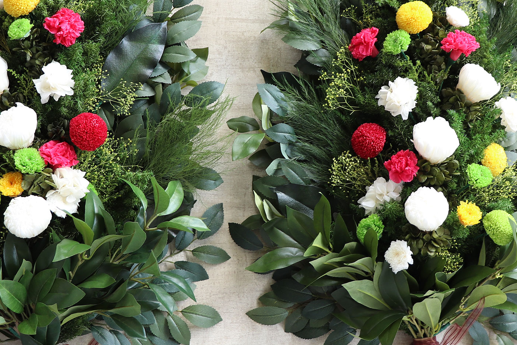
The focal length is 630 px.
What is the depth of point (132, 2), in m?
0.834
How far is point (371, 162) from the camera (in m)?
0.822
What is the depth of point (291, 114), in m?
0.831
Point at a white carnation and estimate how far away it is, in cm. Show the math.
Location: (67, 191)
Edge pixels: (57, 215), (75, 169)
Span in pixels = √((75 - 57)² + (215 - 169)²) = 49 px
Actual span ≈ 5.9 cm
Depth = focal length · actual span / span in pixels = 630 · 5.9 / 49 = 75.9 cm
